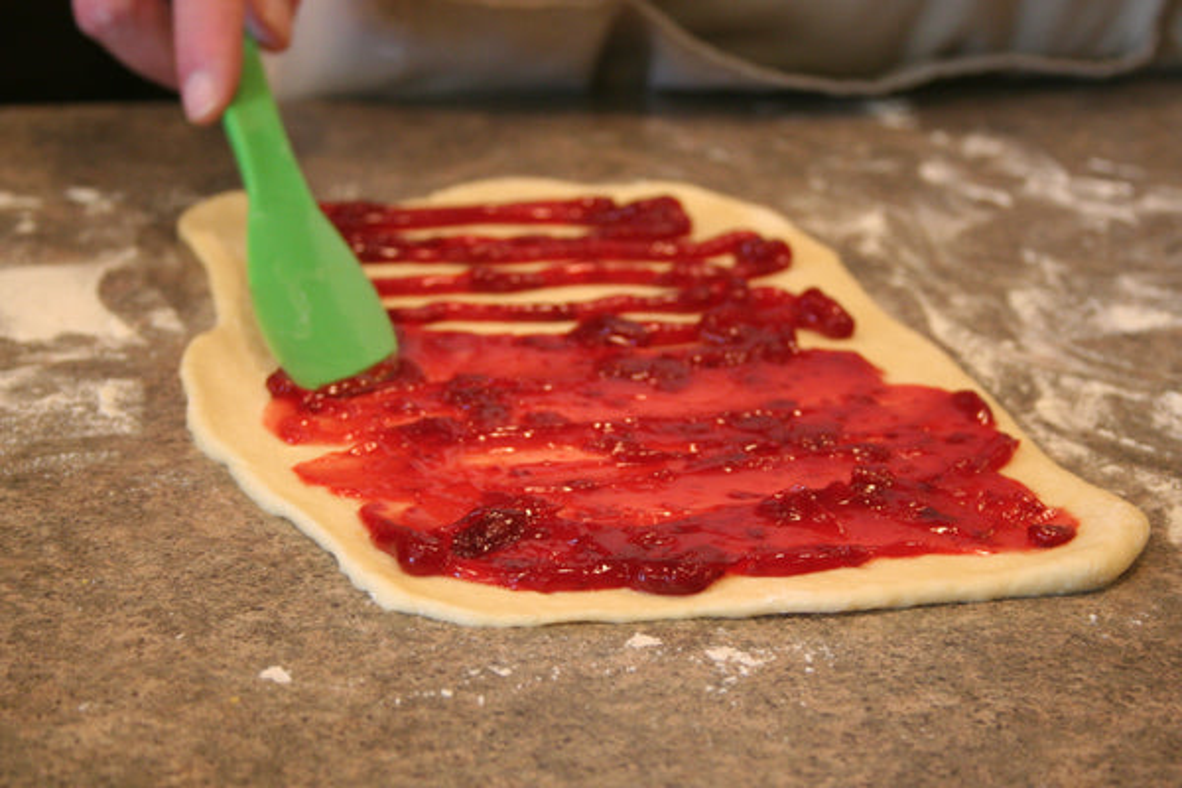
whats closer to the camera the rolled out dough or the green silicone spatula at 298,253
the rolled out dough
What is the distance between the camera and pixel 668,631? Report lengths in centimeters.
61.3 cm
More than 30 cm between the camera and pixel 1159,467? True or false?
true
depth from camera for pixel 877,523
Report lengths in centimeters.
64.8 cm
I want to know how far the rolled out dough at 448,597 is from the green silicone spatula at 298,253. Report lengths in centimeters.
17.0 cm
